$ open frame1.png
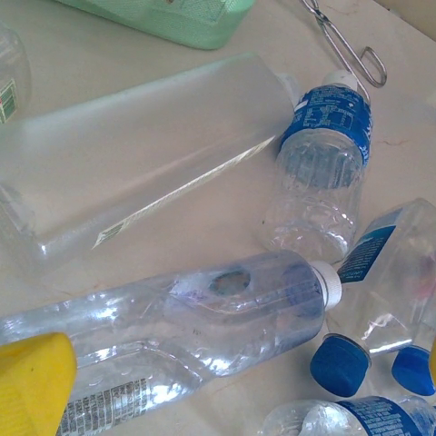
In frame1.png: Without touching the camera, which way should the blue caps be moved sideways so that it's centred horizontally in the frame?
left
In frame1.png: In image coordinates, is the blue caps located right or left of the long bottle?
right
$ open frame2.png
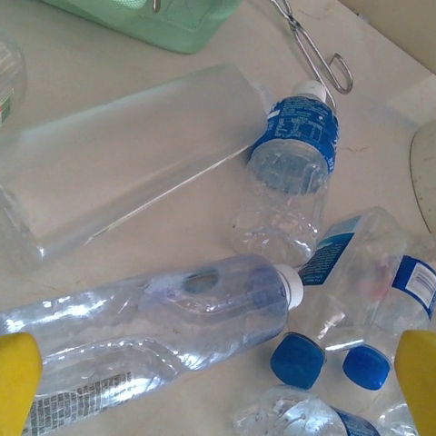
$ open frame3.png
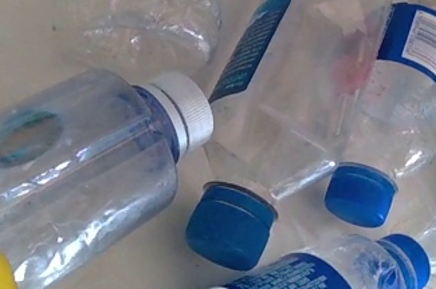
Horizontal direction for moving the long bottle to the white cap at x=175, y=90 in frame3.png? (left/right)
right
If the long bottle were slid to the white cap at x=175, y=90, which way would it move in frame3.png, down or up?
up
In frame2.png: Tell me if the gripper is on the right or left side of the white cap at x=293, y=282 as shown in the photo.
left
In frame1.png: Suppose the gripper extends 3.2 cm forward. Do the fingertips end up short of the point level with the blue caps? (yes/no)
yes
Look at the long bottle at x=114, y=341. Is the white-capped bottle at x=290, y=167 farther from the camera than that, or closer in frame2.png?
farther
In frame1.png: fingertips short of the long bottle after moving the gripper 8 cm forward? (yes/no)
no
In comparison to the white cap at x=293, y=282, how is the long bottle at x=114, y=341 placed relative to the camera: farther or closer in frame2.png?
closer
